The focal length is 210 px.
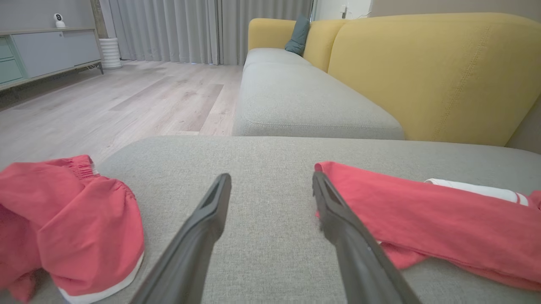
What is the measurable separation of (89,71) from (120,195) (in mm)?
3370

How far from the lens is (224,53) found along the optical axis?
3.421 m

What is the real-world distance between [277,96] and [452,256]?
0.653 m

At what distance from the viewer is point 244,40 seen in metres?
3.353

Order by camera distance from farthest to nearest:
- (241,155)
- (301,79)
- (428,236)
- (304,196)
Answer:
(301,79) → (241,155) → (304,196) → (428,236)

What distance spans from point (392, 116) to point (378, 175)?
606 mm

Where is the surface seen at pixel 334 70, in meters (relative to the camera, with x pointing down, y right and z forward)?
(-0.633, 0.443, 1.428)

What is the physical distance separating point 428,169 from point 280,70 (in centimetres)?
98.8

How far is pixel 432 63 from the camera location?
0.620m

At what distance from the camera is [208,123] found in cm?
140.0

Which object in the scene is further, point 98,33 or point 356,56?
point 98,33

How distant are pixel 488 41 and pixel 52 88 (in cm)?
300.1

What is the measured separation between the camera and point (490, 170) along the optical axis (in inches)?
14.54

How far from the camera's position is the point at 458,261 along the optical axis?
0.196 meters

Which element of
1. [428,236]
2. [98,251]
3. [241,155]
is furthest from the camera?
[241,155]

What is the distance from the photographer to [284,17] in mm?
3204

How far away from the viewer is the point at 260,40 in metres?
2.546

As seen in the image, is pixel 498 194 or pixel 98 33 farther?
pixel 98 33

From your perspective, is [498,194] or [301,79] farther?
[301,79]

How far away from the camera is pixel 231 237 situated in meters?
0.226

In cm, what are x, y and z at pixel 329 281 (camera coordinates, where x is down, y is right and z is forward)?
(11.4, 5.6, 19.3)

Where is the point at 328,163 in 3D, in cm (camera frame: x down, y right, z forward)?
(0.2, 7.3, 26.0)

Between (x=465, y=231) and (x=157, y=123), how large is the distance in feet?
4.972
